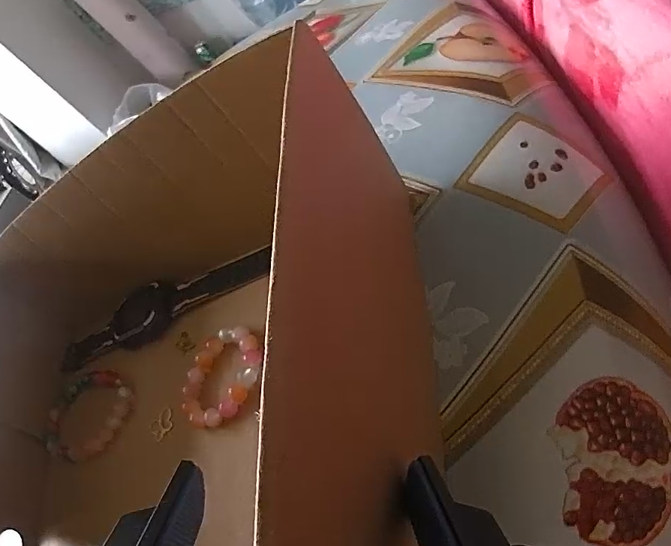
Prompt: Under 60 cm from the camera, the surface at (22, 354)? Yes or no?
Response: Yes

Prompt: Is the surface at (202, 443) further back in the scene than the surface at (233, 282)? Yes or no?
Response: No

Prompt: So how far away from us is the surface at (104, 293) in this picture?
Response: 31.1 cm from the camera.

Prompt: what is distance of the surface at (294, 75) to the camera
Response: Somewhere near 15.0 cm.

Prompt: Which one is closer up, the surface at (571, 538) or the surface at (237, 502)?
Response: The surface at (571, 538) is closest.

Prompt: Distance, the surface at (294, 75) to the surface at (571, 538)?
Response: ~18.3 cm

